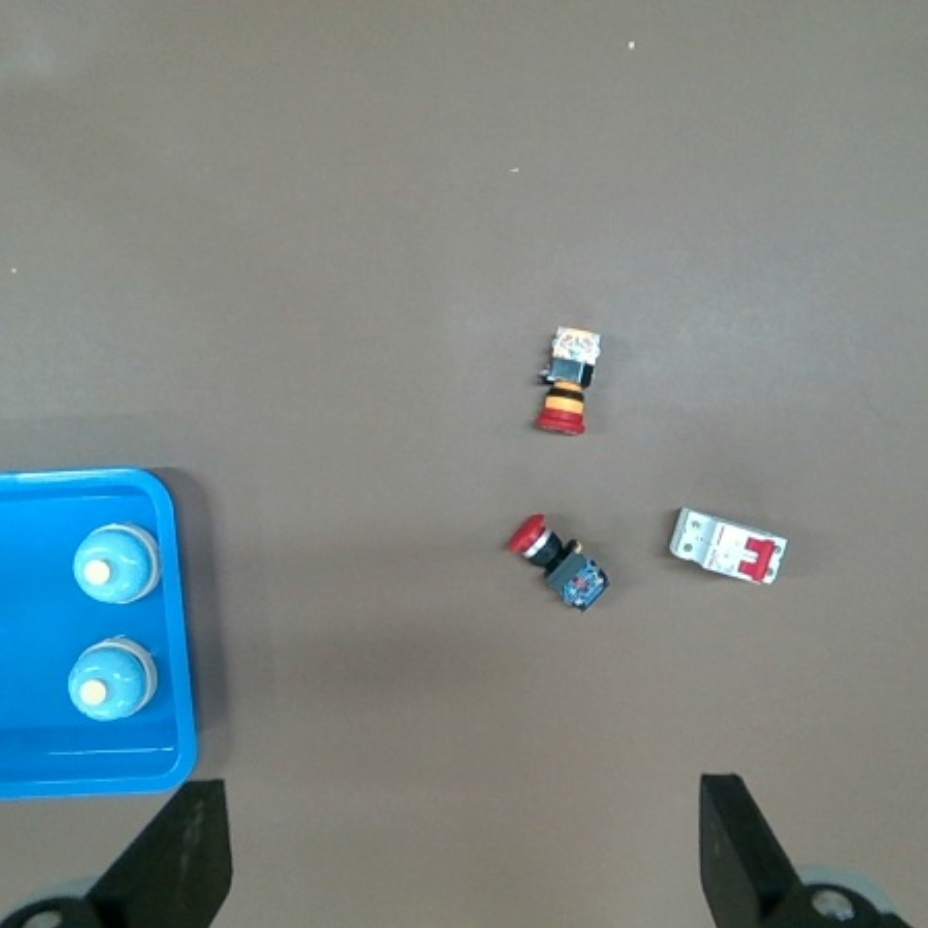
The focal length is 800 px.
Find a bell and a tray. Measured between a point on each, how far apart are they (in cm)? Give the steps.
Bell: at (116, 561), depth ≈ 61.4 cm
Tray: at (17, 771), depth ≈ 65.8 cm
Difference across the image ≈ 20.8 cm
Depth difference = 65.8 - 61.4 = 4.4 cm
Distance = sqrt(difference across the image^2 + depth difference^2) = sqrt(20.8^2 + 4.4^2) = 21.3 cm
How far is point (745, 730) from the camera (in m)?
0.66
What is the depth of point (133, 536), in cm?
62.3
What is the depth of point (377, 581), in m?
0.65
